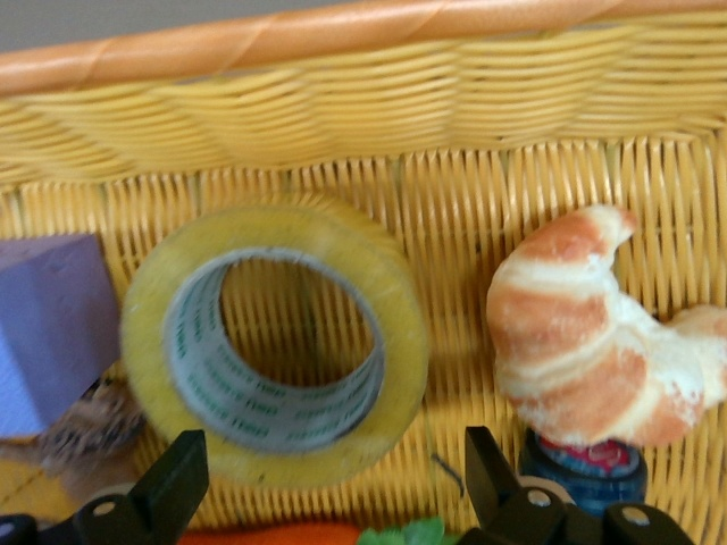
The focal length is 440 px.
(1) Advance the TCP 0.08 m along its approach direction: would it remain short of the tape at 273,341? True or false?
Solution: false
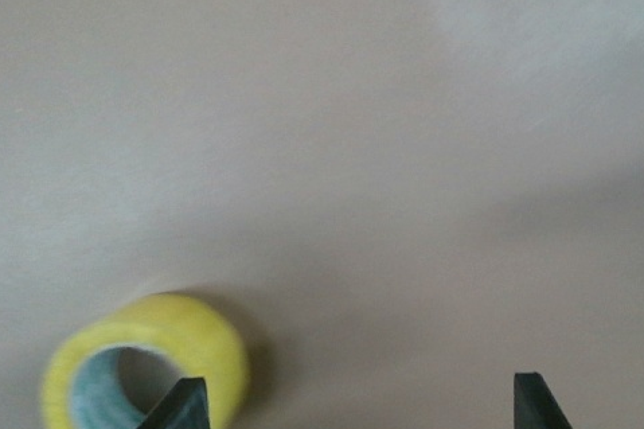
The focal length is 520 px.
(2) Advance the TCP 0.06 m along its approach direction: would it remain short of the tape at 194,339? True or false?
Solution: true
